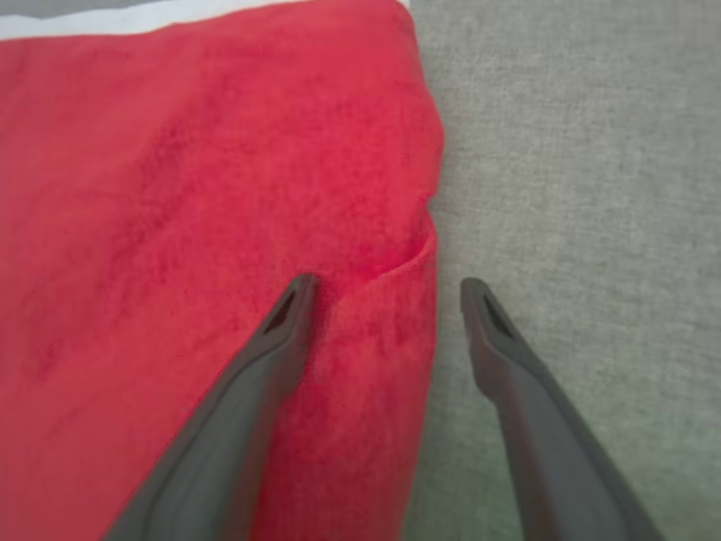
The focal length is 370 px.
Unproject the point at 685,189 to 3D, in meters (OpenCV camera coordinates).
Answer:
(0.092, -0.023, 0.095)

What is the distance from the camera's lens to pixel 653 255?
0.093 meters

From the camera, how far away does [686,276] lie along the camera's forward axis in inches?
3.50

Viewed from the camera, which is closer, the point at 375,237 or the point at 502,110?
the point at 375,237

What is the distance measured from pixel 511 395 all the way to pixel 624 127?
93 mm

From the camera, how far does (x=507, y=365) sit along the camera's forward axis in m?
0.075

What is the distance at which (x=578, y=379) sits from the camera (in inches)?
3.56

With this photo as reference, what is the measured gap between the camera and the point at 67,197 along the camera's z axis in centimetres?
11.3

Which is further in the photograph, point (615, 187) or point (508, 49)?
point (508, 49)

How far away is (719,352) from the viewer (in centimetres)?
8.2

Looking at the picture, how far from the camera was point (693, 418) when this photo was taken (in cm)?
8.0

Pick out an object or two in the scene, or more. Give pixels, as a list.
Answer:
- garment (138, 188)

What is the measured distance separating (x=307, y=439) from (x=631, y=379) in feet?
0.265

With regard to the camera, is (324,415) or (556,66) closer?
(324,415)

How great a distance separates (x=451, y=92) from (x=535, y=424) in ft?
0.369

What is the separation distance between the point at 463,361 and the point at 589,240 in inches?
1.96

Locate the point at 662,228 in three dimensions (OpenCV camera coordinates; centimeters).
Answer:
(8.3, -1.2, 9.4)

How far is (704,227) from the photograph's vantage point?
0.091m
